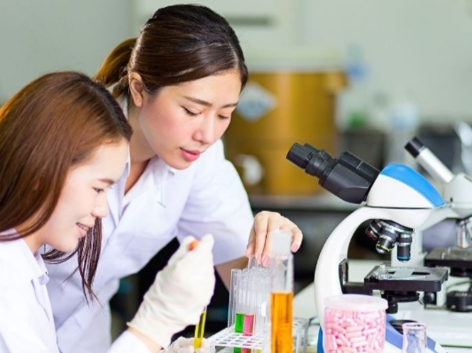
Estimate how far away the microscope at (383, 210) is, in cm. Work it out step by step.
Opposite edges: (321, 150), (321, 316)
True size ≈ 25.9 cm
Size in pixels = 316 - 150 = 166 px
Focal length ≈ 1030 px
Depth = focal length * true size / size in pixels = 1030 * 25.9 / 166 = 160.7 cm
